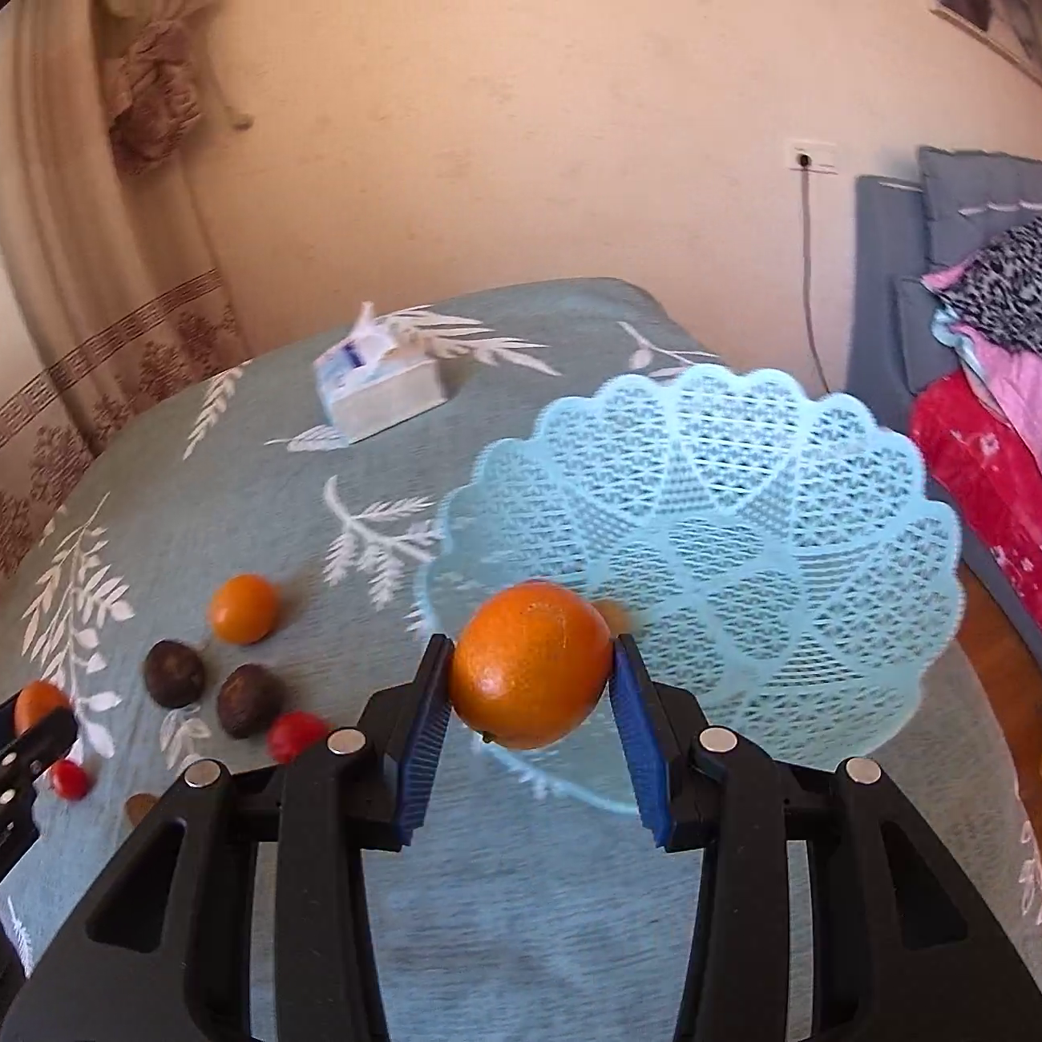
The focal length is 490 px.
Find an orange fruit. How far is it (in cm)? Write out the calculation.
Position in the image: (535, 652)
Edges: (481, 734), (579, 597)
Size in pixels = sqrt((579 - 481)**2 + (734 - 597)**2) = 168 px
Actual size ~ 3.9 cm
Distance from the camera = focal length * actual size / size in pixels = 490 * 3.9 / 168 = 11.4 cm
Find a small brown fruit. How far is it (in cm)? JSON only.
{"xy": [250, 700], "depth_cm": 19.5}
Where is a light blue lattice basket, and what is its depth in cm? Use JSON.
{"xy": [775, 551], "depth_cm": 21.6}
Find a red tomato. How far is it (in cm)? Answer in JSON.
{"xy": [294, 733], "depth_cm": 17.9}
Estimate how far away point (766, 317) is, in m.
1.18
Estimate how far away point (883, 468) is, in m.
0.18
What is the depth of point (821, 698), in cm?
14.9
